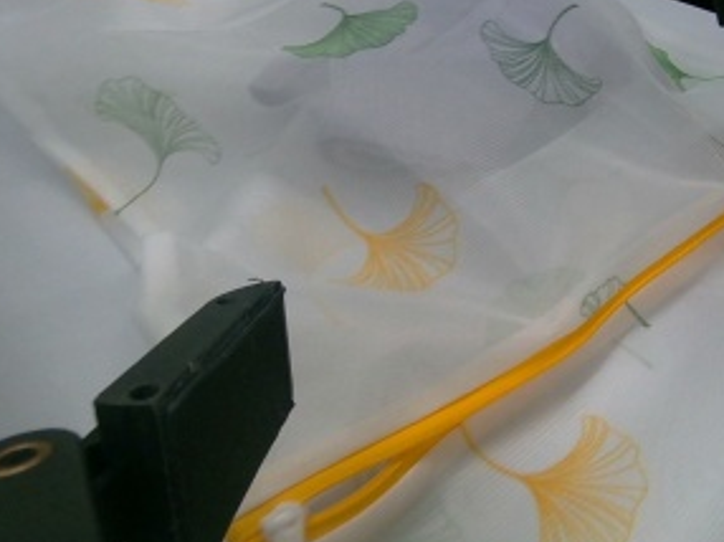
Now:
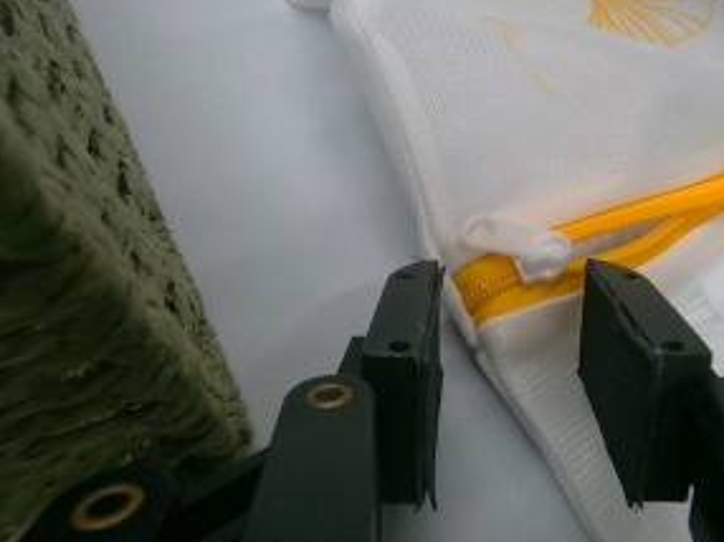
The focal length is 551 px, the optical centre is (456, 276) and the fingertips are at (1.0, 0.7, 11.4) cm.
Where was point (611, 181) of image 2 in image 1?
[345, 430]
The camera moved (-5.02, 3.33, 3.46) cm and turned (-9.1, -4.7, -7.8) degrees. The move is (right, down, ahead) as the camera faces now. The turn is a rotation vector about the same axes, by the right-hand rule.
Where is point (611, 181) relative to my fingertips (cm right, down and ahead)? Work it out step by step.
In image 1: (345, 430)
Lens distortion: small
Corrected for the turn = (345, 430) rotated by (9.1, 4.7, 7.8) degrees = (381, 325)
Shift in x = 381 - 611 = -230 px
Pixels from centre = 381 - 456 = -75 px
Depth = (focal length × move right - pixels from centre × move ahead) / shift = (551 × (-5.02) - (-75) × 3.46) / (-230) = (-2766.02 - (-259.5)) / (-230) = -2506.52 / (-230) = 10.9 cm
Right of the camera = (x - centre x) × depth / focal length = (611 - 456) × 10.9 / 551 = 3.1 cm
Down from the camera = (y - centre y) × depth / focal length = (181 - 276) × 10.9 / 551 = -1.9 cm
Offset = (right, down, depth) - fingertips = (3.1, -1.9, 10.9) - (1.0, 0.7, 11.4) = (2.1, -2.6, -0.5) cm
Is that point where the fingertips would close? no
